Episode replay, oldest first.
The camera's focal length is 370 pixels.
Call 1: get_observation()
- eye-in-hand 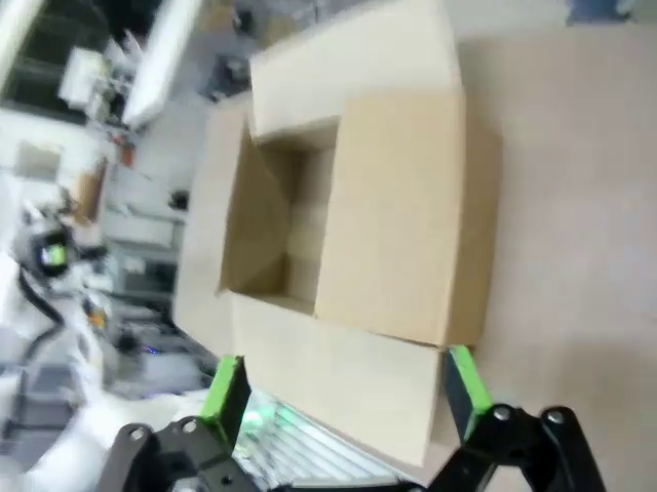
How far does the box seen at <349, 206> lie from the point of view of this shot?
34.4 centimetres.
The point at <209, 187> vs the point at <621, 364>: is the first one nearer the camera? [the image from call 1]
No.
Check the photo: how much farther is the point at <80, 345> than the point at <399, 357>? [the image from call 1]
170.7 centimetres.
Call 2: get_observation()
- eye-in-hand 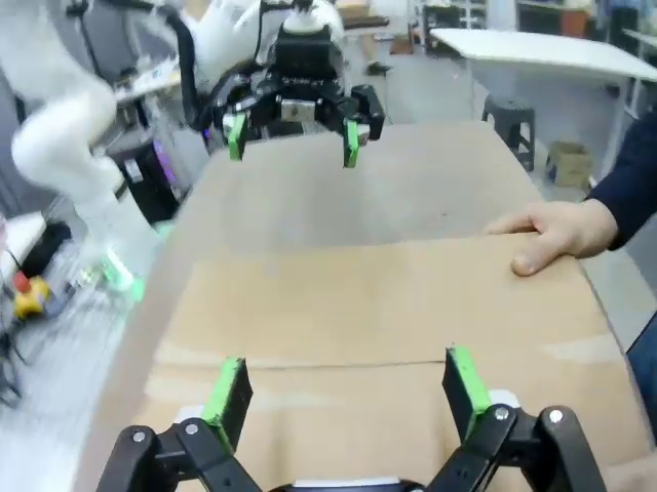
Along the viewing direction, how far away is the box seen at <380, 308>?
26.8 centimetres.
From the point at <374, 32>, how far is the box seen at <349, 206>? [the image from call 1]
21.4 centimetres.
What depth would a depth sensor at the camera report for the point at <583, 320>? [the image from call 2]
22.5 centimetres.
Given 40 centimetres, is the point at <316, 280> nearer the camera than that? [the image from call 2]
Yes.
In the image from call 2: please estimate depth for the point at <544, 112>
252.4 centimetres.
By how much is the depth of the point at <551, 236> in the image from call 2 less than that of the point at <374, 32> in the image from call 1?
10.4 centimetres.
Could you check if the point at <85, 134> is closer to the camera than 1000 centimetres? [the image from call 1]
Yes.
